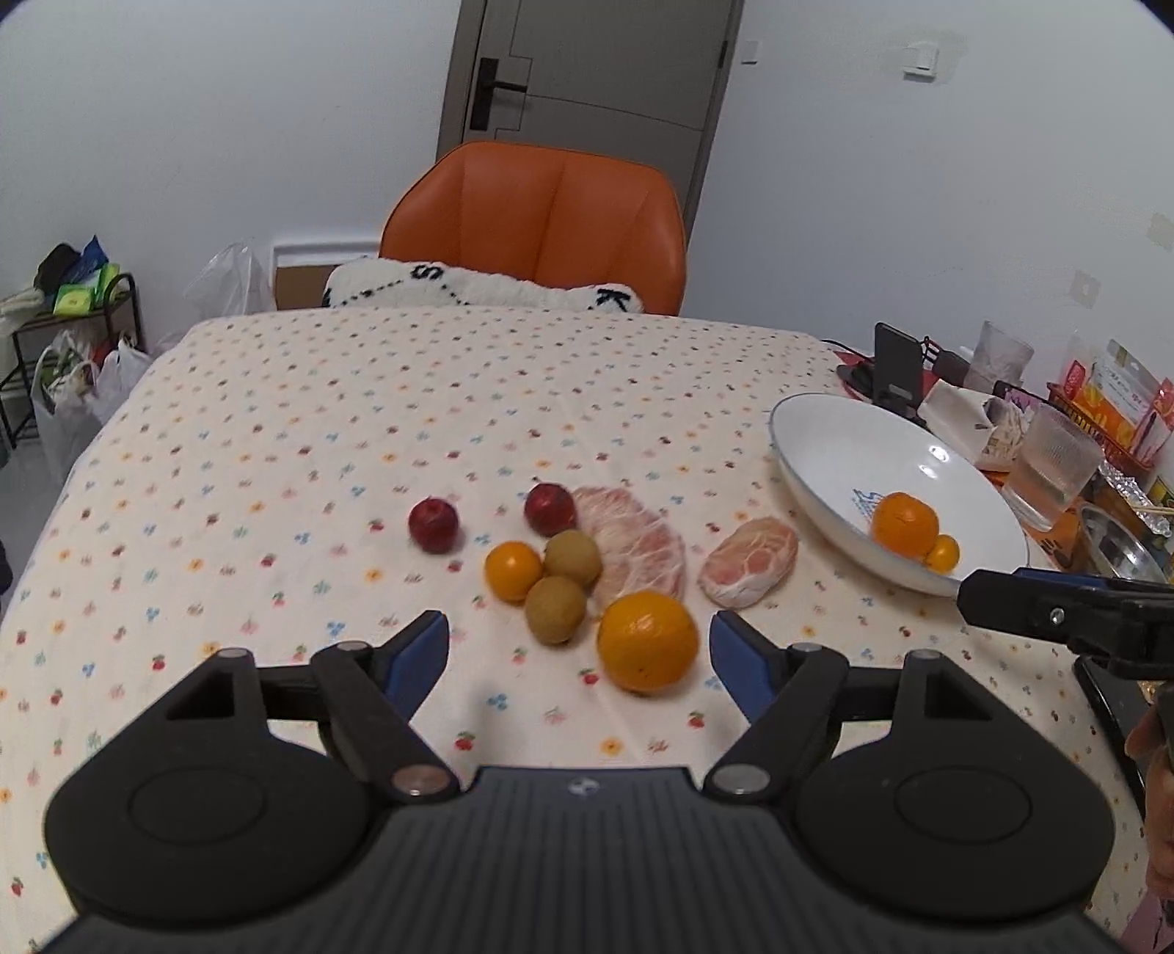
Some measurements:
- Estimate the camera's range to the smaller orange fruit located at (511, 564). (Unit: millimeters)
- 220 millimeters
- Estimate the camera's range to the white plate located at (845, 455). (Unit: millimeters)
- 371 millimeters
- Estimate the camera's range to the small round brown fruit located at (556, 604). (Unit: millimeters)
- 207 millimeters
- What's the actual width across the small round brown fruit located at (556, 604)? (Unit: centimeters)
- 2.4 centimeters
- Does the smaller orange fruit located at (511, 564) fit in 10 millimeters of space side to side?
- No
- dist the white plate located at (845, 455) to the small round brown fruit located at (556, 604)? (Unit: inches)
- 10.7 inches
